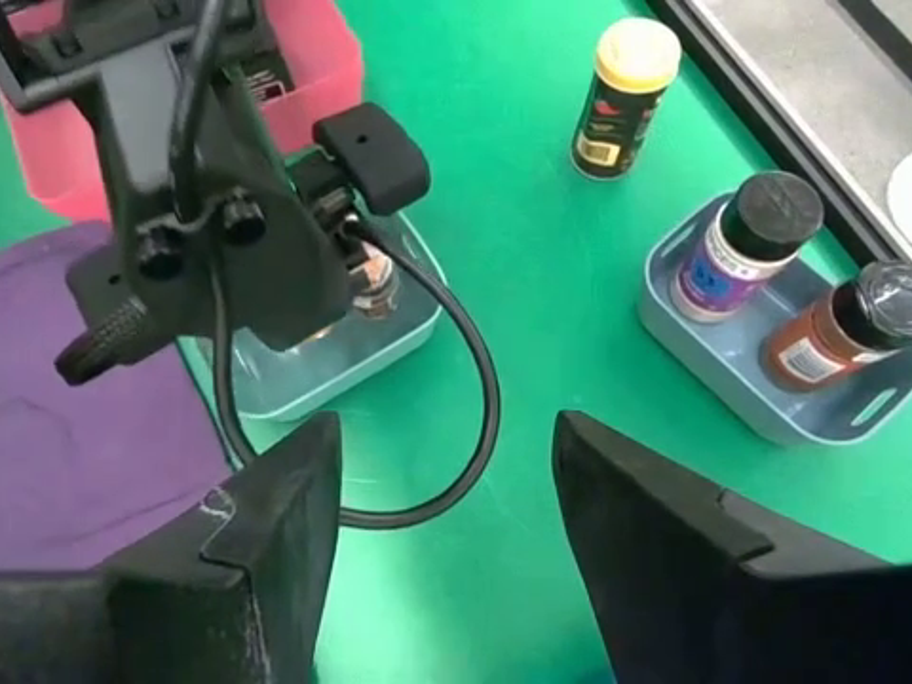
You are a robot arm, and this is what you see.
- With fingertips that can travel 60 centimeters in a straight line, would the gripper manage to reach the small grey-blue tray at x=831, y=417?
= yes
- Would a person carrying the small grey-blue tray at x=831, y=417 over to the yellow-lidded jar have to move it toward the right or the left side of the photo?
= left
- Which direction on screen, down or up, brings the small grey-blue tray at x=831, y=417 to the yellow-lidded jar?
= up
